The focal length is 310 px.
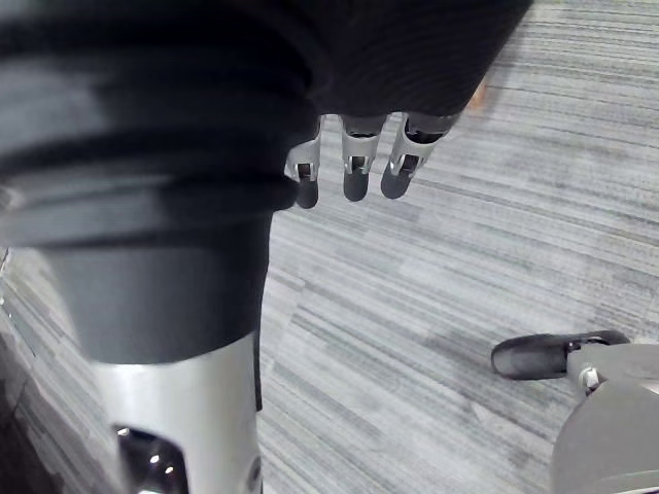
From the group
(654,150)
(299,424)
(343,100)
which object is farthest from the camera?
(299,424)

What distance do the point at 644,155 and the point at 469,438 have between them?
0.549 m

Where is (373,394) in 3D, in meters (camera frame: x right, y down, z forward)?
(0.102, 0.266, 0.610)

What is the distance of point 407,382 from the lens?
585 millimetres

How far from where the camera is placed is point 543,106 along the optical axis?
0.570 meters

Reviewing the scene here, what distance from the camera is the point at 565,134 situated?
0.547 meters

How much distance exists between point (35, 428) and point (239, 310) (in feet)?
5.754

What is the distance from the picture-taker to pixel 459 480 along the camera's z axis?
1.723ft

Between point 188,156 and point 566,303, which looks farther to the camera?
point 566,303

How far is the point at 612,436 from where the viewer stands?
16.6 centimetres

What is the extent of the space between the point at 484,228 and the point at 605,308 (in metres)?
0.217

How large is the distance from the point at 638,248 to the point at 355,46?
2.112ft

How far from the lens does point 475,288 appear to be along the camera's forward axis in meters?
0.566

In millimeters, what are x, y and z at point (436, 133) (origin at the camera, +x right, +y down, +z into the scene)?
(43, -47, 116)

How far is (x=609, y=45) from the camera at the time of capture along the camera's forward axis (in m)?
0.538

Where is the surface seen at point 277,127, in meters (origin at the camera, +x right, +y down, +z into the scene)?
(-0.008, -0.024, 0.057)

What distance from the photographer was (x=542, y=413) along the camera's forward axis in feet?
1.629

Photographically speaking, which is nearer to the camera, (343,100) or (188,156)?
(188,156)

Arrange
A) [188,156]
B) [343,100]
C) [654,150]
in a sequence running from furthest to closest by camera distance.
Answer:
[654,150] → [343,100] → [188,156]

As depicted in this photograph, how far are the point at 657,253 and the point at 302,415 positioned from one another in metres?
0.686

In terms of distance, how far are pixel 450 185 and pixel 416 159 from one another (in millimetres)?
527

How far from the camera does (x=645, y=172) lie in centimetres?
48.8
